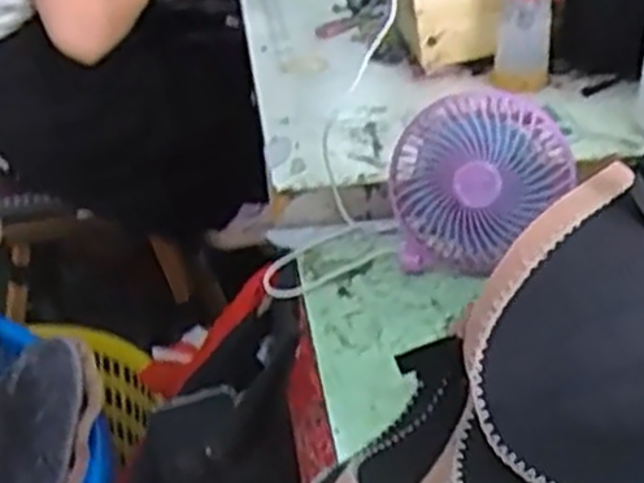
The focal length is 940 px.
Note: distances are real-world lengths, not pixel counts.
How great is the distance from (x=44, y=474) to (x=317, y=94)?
41.1cm

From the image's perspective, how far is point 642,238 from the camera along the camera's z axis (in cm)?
50.7

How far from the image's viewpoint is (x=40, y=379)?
799mm

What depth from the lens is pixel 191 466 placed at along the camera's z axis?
26.65 inches

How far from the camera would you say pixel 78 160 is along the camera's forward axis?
1.154 metres

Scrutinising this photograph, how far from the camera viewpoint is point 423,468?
1.681ft

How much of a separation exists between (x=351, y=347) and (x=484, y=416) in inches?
7.09

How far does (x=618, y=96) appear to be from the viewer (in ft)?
2.850

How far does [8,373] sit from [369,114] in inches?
16.18

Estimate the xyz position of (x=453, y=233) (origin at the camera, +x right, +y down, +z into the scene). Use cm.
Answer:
(9.7, -0.7, 69.8)

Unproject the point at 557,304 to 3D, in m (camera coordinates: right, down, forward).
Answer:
(0.120, 0.032, 0.483)

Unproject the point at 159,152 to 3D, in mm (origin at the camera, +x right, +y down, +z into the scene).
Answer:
(-208, -114, 1185)

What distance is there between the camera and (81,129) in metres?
1.124

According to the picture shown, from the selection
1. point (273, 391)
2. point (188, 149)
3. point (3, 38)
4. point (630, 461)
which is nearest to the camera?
point (630, 461)

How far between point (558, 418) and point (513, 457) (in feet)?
0.096

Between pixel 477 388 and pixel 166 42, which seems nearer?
pixel 477 388

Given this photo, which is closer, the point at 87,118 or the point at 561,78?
the point at 561,78

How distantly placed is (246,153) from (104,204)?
200 mm

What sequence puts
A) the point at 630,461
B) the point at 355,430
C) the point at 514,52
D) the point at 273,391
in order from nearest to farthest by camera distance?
the point at 630,461
the point at 355,430
the point at 273,391
the point at 514,52

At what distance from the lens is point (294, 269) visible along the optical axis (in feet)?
2.346

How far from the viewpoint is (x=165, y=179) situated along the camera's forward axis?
4.087 feet

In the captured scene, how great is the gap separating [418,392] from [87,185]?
28.81 inches

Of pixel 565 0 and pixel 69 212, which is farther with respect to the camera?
pixel 69 212
